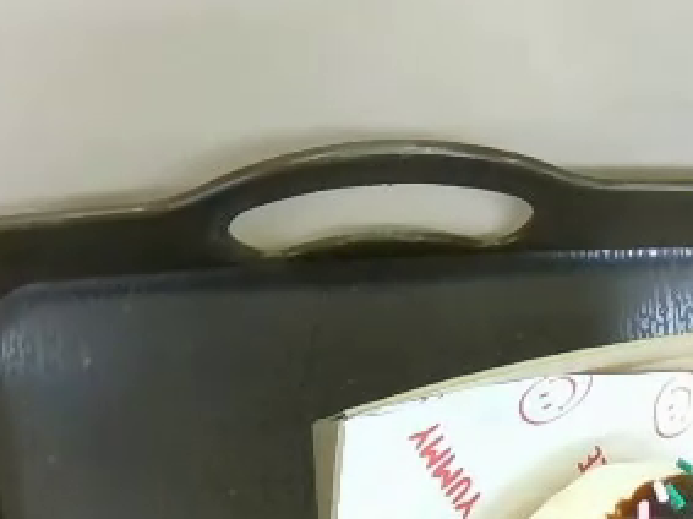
Which object has the greater depth, point <236, 439> or the square brown cardboard box at <554, 436>?
1: point <236, 439> 2: the square brown cardboard box at <554, 436>
Answer: 1
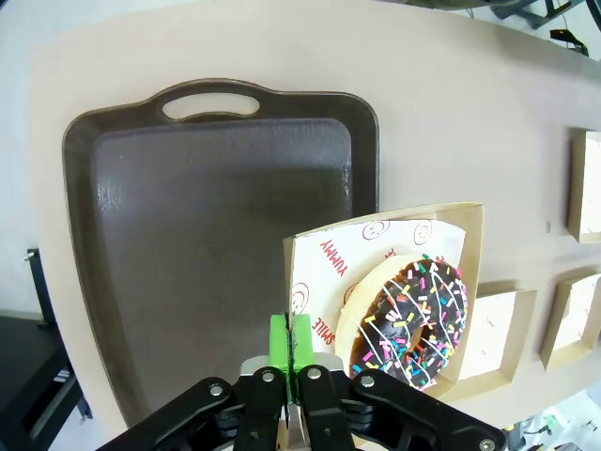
Which object has the greater depth, the tray at <216, 236> or the donut at <412, 323>?
1: the tray 2: the donut
Answer: 1
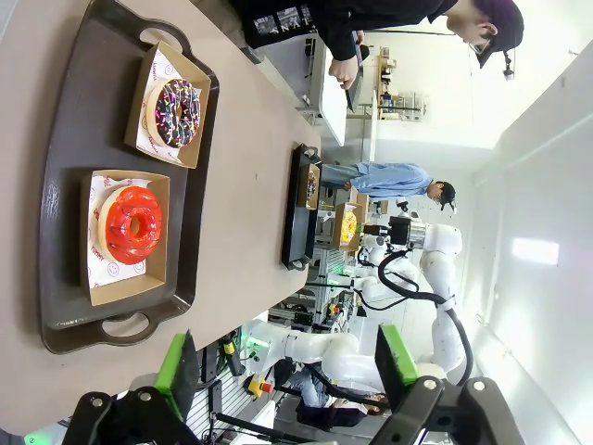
Which object has the greater depth, the purple sprinkled donut at <176, 111> or point <376, 90>?
1: point <376, 90> 2: the purple sprinkled donut at <176, 111>
Answer: 1
